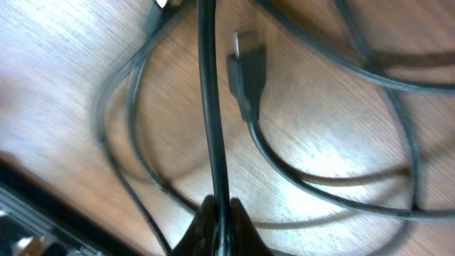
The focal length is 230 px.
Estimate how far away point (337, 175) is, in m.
0.150
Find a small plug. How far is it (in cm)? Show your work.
Location: (247, 61)
Opposite edges: (246, 32), (246, 121)
Span in pixels = 121 - 32 = 89 px
Physical span ≈ 5.1 cm
Distance = focal length · physical span / span in pixels = 230 · 5.1 / 89 = 13.2 cm
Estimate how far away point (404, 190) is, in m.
0.142
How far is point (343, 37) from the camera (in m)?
0.112
